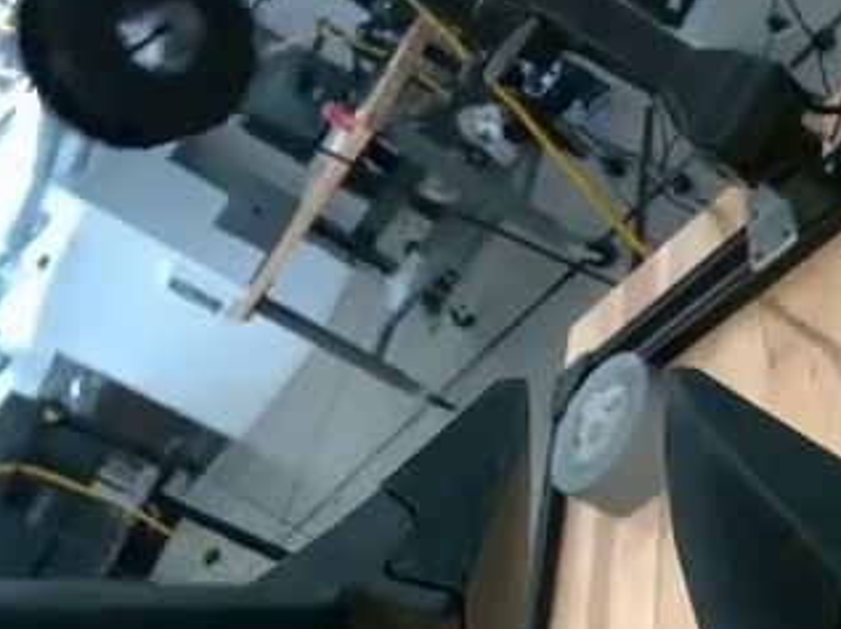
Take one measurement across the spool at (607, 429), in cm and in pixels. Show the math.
Real span: about 13.8 cm
Endpoints: (607, 362), (607, 513)
Span in the image = 513 - 362 = 151 px
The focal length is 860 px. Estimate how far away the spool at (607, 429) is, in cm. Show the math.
Depth = focal length * real span / span in the image = 860 * 13.8 / 151 = 78.6 cm
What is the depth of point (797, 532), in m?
0.069
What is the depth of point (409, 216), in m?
3.901
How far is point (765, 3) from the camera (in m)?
2.698
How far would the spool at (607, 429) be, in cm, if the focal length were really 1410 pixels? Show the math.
Depth = focal length * real span / span in the image = 1410 * 13.8 / 151 = 128.9 cm
